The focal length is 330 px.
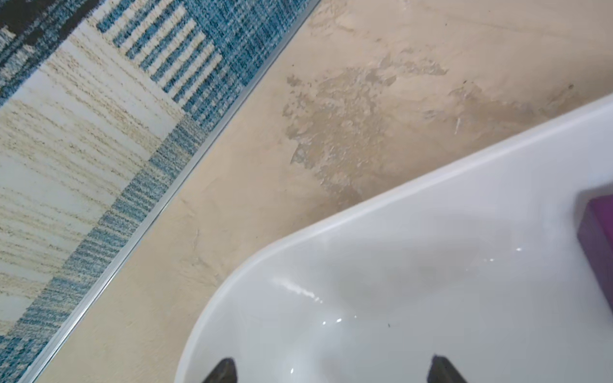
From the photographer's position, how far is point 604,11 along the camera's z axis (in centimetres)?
18.9

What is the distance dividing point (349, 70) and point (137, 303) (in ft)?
0.775

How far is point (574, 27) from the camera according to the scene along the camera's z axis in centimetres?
19.3

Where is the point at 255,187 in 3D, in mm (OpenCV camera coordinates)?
(-38, -3, 256)

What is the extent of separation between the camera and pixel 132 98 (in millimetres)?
327

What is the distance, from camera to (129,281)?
0.890ft

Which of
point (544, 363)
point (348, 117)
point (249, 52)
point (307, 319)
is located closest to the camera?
point (544, 363)

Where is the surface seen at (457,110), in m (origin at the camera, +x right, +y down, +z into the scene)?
(0.099, -0.049, 0.205)

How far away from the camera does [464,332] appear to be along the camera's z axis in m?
0.147

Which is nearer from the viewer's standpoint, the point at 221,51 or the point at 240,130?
the point at 240,130

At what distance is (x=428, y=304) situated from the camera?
0.159 metres

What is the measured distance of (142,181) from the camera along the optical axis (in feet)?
1.183

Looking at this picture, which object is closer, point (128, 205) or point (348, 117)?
point (348, 117)

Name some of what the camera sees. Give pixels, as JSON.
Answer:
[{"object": "storage bin", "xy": [428, 261]}]

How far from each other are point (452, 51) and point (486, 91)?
0.044m

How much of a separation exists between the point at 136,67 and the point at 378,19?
0.224 meters

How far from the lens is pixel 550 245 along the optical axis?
0.144 meters

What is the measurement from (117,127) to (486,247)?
0.327 metres
